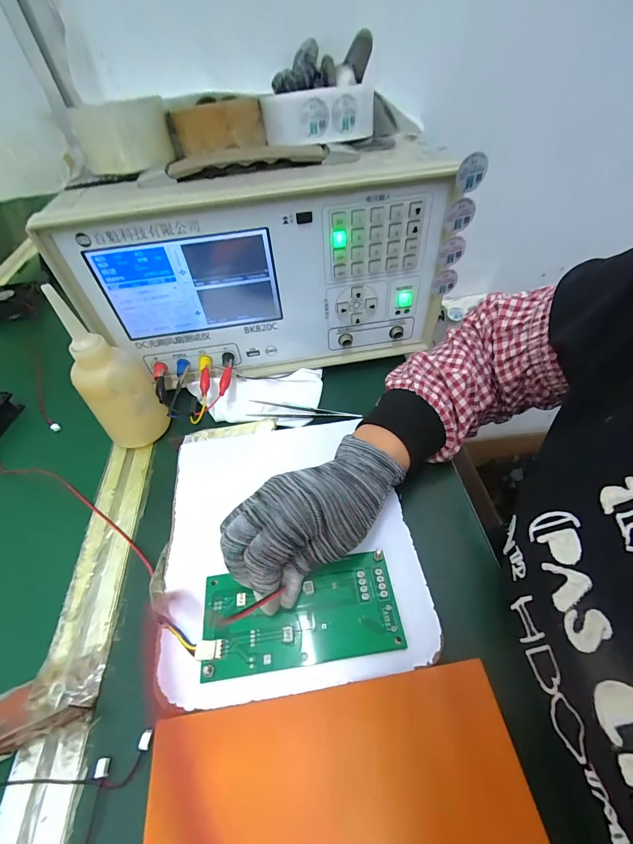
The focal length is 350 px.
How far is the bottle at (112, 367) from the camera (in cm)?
33.3
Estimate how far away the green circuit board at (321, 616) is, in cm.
24.5
